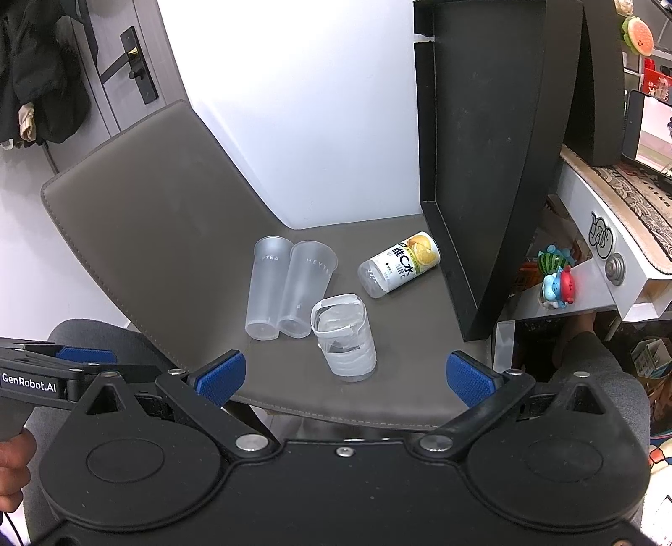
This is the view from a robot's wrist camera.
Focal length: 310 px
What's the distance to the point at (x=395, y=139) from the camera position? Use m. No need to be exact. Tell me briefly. About 0.54m.
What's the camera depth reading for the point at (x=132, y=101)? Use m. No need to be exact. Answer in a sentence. That's 0.53m.
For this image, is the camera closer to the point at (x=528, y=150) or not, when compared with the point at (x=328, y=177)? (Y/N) Y
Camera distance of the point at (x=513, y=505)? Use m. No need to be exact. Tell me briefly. Approximately 0.03m.
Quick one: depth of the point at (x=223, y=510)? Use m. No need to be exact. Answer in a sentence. It's roughly 0.04m from the lens.
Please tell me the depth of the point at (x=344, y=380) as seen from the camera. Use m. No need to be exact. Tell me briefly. About 0.40m from the camera.
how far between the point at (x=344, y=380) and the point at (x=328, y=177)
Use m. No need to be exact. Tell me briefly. Roughly 0.41m.
